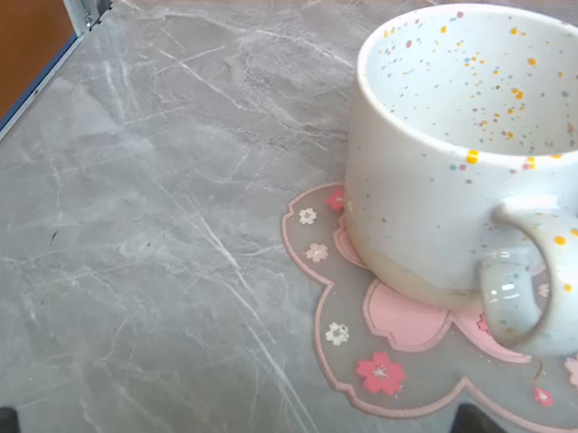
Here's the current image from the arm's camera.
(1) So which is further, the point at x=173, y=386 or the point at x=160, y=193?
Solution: The point at x=160, y=193
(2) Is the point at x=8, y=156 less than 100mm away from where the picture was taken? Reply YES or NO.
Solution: NO
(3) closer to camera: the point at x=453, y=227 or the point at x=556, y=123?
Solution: The point at x=453, y=227
